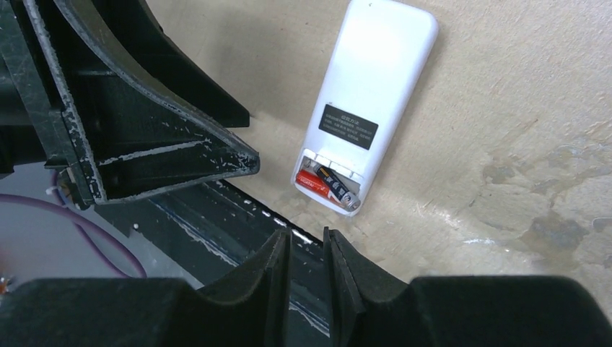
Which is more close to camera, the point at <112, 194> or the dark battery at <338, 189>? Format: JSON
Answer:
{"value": "point at <112, 194>"}
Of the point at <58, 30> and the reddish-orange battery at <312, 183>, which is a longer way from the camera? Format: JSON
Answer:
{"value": "reddish-orange battery at <312, 183>"}
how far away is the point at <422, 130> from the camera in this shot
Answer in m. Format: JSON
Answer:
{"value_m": 0.194}
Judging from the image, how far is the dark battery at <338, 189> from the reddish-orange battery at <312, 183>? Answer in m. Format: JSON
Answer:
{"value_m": 0.023}
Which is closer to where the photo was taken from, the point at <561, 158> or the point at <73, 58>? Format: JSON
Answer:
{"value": "point at <73, 58>"}
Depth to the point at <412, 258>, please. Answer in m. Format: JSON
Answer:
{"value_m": 0.215}
